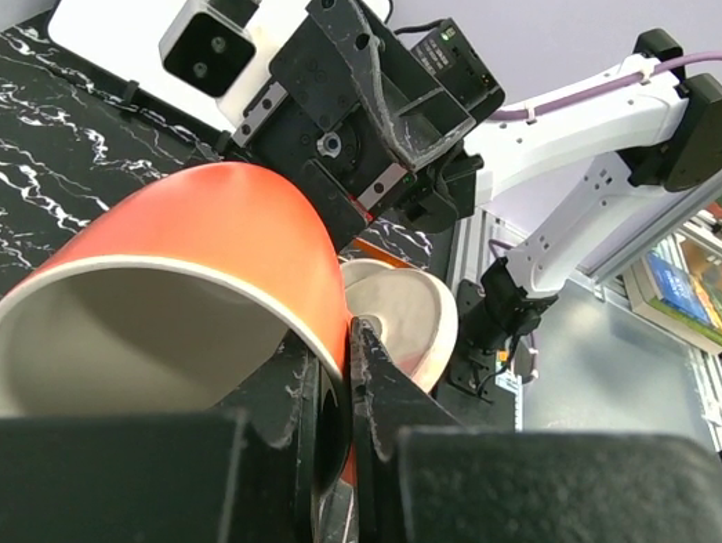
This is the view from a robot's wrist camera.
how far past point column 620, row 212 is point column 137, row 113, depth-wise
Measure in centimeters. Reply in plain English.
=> The depth of point column 137, row 113 exceeds that of point column 620, row 212 by 20.1 cm.
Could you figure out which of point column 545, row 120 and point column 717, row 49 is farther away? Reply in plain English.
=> Depth comparison of point column 545, row 120 and point column 717, row 49: the farther is point column 717, row 49.
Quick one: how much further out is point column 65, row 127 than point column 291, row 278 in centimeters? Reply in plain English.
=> With point column 291, row 278 set to zero depth, point column 65, row 127 sits at 56.3 cm.
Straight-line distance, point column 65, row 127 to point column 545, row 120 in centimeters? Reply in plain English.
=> Point column 545, row 120 lies at a distance from point column 65, row 127 of about 58.7 cm.
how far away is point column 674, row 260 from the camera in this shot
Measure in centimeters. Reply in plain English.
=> Seen from the camera, point column 674, row 260 lies at a depth of 112.2 cm.
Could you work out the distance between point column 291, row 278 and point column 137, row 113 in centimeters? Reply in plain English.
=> The real-world distance between point column 291, row 278 and point column 137, row 113 is approximately 74.4 cm.
